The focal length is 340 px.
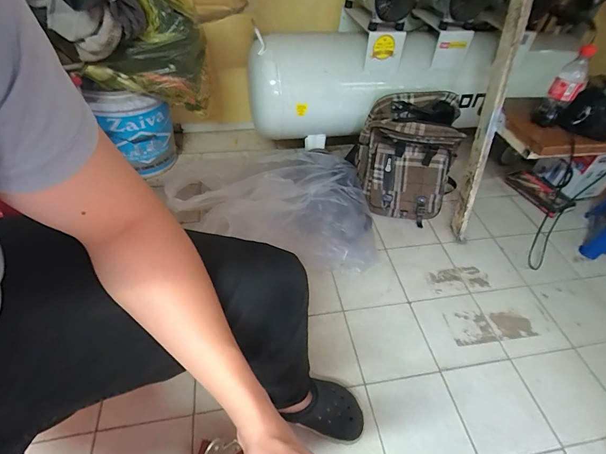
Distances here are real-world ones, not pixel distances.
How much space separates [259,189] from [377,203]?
0.442m

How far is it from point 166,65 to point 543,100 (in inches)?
38.89

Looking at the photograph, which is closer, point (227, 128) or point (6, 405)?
point (6, 405)

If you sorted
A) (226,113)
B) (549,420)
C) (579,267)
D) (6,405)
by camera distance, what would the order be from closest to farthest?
(6,405) → (549,420) → (579,267) → (226,113)

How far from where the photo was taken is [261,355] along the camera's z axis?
413mm

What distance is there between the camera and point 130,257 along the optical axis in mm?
299

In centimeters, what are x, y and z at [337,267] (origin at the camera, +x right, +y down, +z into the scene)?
(10.4, 12.3, 102.4)

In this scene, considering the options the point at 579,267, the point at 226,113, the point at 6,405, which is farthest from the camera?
the point at 226,113

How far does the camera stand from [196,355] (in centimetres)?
32.2

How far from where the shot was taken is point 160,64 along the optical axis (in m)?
0.895

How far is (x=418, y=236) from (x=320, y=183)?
1.253ft

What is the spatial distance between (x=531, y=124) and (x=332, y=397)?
2.832 feet

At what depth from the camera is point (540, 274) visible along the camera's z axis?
1.018 m

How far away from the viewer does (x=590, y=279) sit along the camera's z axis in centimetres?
101.0

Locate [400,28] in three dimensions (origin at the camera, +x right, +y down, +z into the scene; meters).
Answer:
(0.279, -0.570, 0.968)

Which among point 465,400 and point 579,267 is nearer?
point 465,400

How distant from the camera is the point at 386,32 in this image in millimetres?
941

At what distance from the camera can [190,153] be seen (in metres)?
1.363

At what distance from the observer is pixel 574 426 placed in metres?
0.738

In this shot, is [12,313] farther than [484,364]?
No

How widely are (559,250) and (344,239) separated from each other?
70.5 cm

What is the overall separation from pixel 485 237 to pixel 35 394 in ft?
3.897

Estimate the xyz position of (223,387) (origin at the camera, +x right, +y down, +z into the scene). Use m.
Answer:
(-0.075, 0.152, 0.319)
